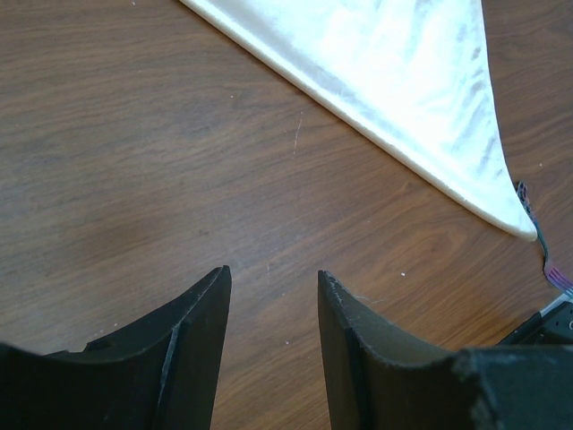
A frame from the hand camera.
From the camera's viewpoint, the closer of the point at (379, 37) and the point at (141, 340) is the point at (141, 340).
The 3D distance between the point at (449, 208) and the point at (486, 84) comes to 16 centimeters.
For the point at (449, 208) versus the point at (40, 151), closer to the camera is the point at (40, 151).
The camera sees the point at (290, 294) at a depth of 33 centimeters.
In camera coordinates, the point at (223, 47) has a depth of 28 centimeters.
